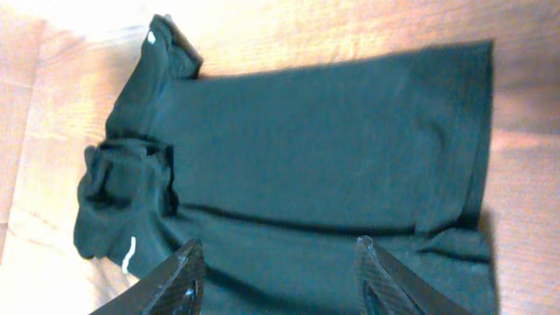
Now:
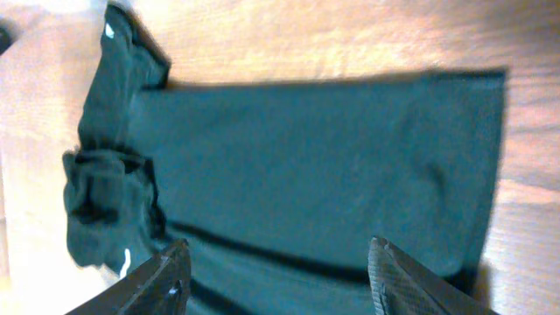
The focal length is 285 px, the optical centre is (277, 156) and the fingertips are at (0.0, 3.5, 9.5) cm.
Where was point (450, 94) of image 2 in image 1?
[446, 62]
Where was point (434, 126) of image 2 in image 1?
[433, 89]
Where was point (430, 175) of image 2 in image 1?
[433, 132]
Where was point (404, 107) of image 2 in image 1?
[407, 75]
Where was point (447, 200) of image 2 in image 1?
[448, 153]
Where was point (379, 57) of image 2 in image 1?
[386, 40]
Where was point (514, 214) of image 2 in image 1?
[507, 158]
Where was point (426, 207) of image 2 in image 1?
[429, 161]
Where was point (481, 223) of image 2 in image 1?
[479, 169]
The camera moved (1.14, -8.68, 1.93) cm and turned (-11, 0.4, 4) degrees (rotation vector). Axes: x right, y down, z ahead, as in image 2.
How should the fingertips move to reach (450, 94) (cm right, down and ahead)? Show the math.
In image 1: (446, 62)
Lens distortion: small
Corrected for the turn = (446, 62) rotated by (11, -0.4, -4) degrees = (449, -16)
Parallax in y = -16 - 94 = -110 px
Pixels from centre = -16 - 156 = -172 px
Depth = (focal length × move down - pixels from centre × move ahead) / parallax = (285 × (-8.68) - (-172) × 1.93) / (-110) = (-2473.8 - (-331.96)) / (-110) = -2141.84 / (-110) = 19.5 cm
Right of the camera ≈ 12.0 cm
Down from the camera ≈ -4.3 cm
Offset = (right, down, depth) - fingertips = (12.0, -4.3, 19.5) - (0.0, 3.5, 9.5) = (12.0, -7.8, 10.0) cm
Between the fingers? no
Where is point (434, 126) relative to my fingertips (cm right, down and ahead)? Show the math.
In image 1: (433, 89)
Lens distortion: small
Corrected for the turn = (433, 89) rotated by (11, -0.4, -4) degrees = (434, 16)
Parallax in y = 16 - 126 = -110 px
Pixels from centre = 16 - 156 = -140 px
Depth = (focal length × move down - pixels from centre × move ahead) / parallax = (285 × (-8.68) - (-140) × 1.93) / (-110) = (-2473.8 - (-270.2)) / (-110) = -2203.6 / (-110) = 20.0 cm
Right of the camera = (x - centre x) × depth / focal length = (434 - 277) × 20.0 / 285 = 11.0 cm
Down from the camera = (y - centre y) × depth / focal length = (126 - 156) × 20.0 / 285 = -2.1 cm
Offset = (right, down, depth) - fingertips = (11.0, -2.1, 20.0) - (0.0, 3.5, 9.5) = (11.0, -5.6, 10.5) cm
Between the fingers? no
